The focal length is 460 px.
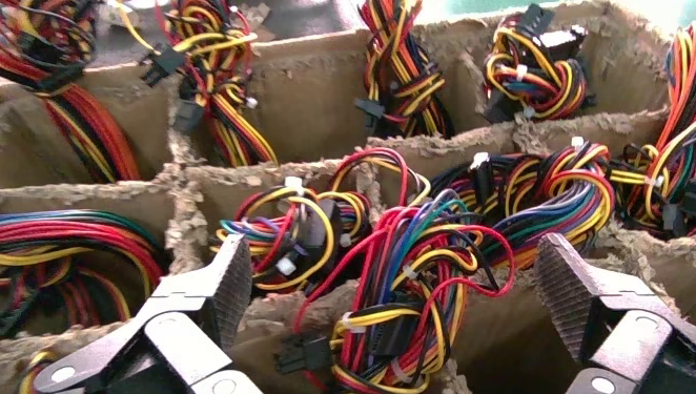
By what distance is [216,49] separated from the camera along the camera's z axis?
23.8cm

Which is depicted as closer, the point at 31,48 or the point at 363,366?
the point at 363,366

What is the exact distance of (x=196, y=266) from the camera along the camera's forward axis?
0.653 ft

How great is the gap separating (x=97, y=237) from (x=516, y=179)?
19.6cm

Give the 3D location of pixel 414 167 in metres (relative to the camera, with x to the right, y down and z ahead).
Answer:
(0.035, -0.015, 0.241)

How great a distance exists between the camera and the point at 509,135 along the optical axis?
0.246 m

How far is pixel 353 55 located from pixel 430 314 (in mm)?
184

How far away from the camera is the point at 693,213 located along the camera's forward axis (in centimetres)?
21.5

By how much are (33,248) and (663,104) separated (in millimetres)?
326

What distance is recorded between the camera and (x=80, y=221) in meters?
0.205

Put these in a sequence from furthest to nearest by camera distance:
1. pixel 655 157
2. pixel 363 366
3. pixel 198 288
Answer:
pixel 655 157 → pixel 363 366 → pixel 198 288

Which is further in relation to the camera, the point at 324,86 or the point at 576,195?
the point at 324,86

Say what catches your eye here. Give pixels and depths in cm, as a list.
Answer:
- crate [331, 81]: 29.1 cm

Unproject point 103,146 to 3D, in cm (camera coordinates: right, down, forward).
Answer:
(-14.7, -3.0, 28.0)

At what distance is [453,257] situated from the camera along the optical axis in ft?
0.515

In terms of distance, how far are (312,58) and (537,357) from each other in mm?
214

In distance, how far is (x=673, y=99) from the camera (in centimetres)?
22.9

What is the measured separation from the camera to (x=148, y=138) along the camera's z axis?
0.949 feet
